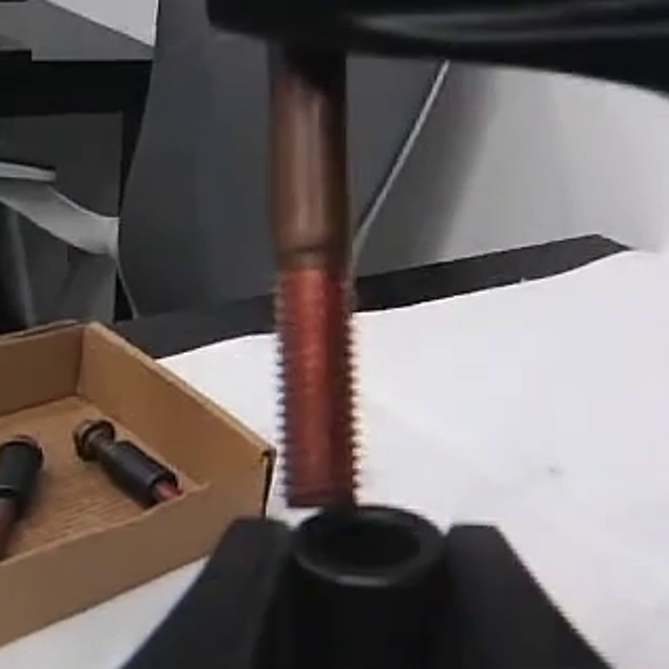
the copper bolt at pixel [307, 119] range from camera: 0.11 m
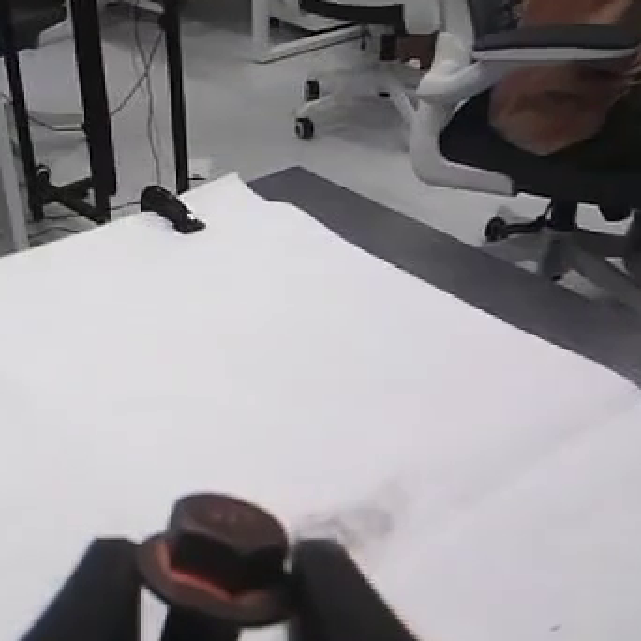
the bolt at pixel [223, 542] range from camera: 0.11 m
